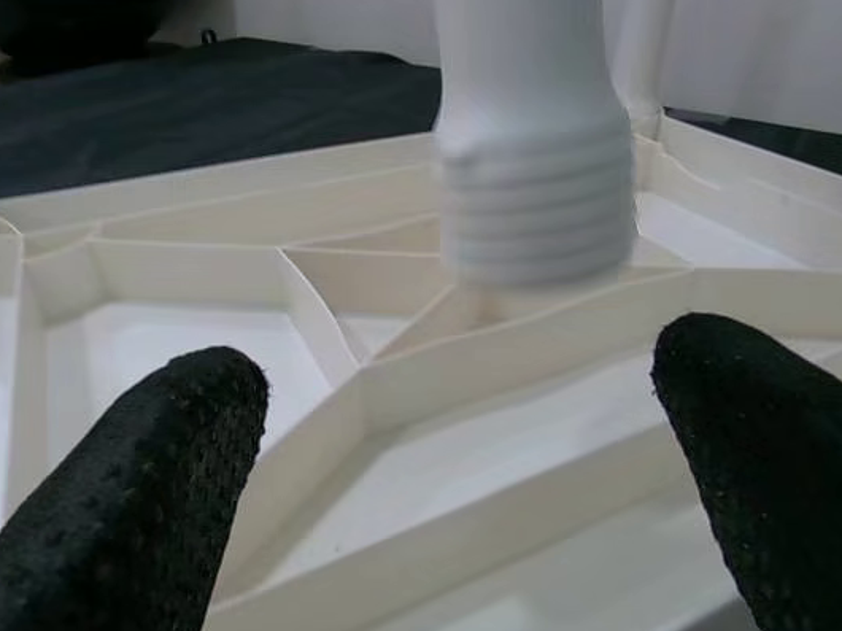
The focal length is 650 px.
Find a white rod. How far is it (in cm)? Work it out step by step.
Location: (656, 24)
Edges: (621, 26), (668, 33)
Apparent size = sqrt((668 - 621)^2 + (33 - 26)^2) = 48 px
Real size: about 3.1 cm
Distance = focal length * real size / apparent size = 650 * 3.1 / 48 = 42.0 cm
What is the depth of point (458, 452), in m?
0.214
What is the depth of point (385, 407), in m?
0.219
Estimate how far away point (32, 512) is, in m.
0.060
